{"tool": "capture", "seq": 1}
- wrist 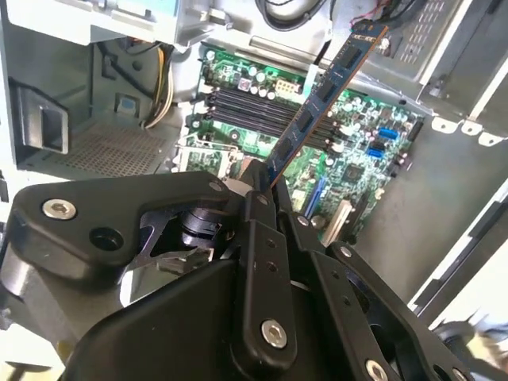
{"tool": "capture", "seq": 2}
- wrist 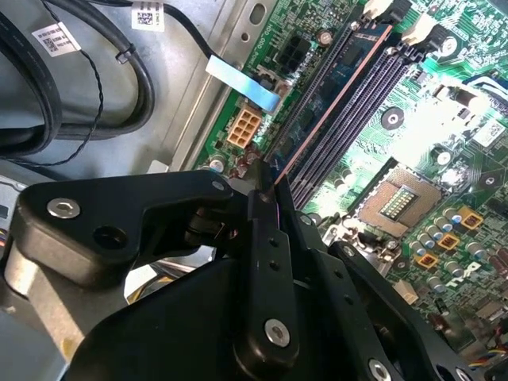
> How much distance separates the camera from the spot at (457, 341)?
225 millimetres.
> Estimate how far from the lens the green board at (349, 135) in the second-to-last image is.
330 millimetres.
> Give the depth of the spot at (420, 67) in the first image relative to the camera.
200 millimetres.
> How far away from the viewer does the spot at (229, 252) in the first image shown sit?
101 millimetres.
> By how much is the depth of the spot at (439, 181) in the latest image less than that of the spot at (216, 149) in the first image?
158 millimetres.
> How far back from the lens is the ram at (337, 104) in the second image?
155 millimetres.
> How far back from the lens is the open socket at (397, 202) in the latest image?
189 millimetres.
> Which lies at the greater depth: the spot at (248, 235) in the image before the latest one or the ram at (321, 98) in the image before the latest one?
The ram at (321, 98) in the image before the latest one.
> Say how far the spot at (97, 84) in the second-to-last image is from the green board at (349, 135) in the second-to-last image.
271 millimetres.
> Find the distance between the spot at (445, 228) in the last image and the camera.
190 millimetres.
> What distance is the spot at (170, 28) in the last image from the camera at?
156 millimetres.
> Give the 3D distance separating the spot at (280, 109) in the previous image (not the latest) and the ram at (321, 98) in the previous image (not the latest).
195 millimetres.
